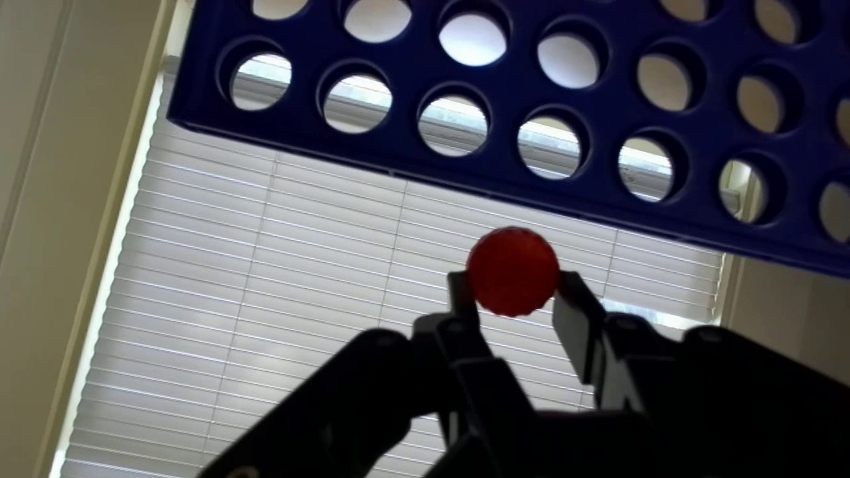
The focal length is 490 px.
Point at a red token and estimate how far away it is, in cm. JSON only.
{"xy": [512, 261], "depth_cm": 16.2}
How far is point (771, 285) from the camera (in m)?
0.737
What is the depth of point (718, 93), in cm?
17.0
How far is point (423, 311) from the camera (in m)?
0.718
